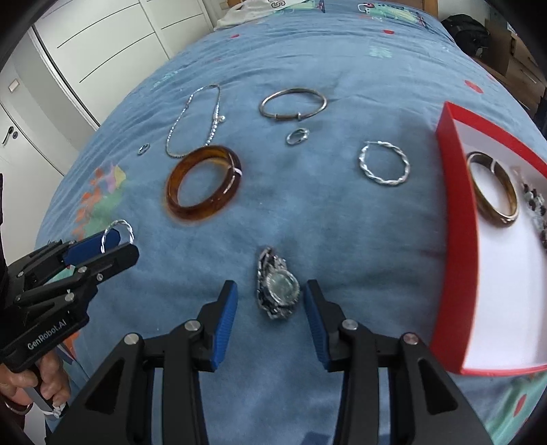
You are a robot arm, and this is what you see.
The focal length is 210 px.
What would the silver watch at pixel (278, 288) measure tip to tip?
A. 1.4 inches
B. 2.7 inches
A
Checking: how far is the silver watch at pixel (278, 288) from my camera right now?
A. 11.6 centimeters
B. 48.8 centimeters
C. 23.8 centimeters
A
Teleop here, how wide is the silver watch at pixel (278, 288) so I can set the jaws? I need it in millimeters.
24 millimeters
